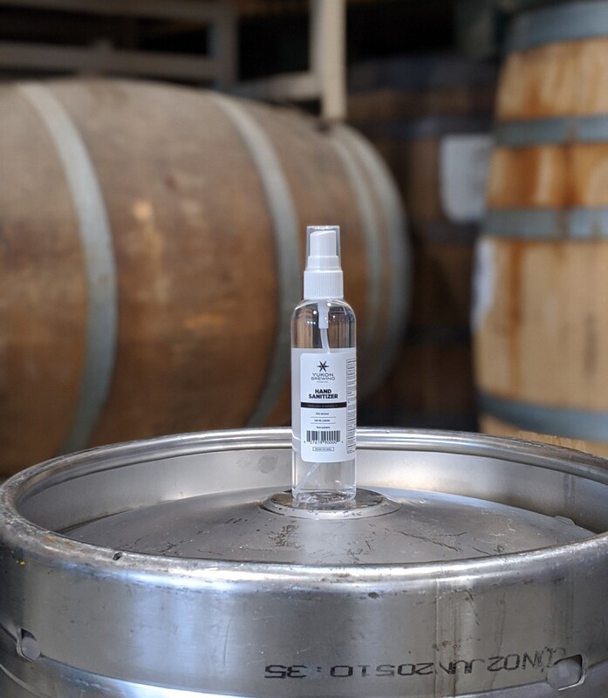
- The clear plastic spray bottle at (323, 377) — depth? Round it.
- ~90 cm.
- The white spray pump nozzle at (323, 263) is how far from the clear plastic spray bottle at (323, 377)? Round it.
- ~7 cm.
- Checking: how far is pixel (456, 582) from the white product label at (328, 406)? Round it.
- ~19 cm.
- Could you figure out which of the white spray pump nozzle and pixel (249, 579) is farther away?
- The white spray pump nozzle.
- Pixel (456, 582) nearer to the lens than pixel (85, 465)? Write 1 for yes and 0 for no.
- 1
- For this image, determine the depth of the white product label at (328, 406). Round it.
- ~90 cm.
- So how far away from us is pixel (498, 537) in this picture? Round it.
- ~89 cm.
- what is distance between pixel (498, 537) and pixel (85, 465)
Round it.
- ~26 cm.
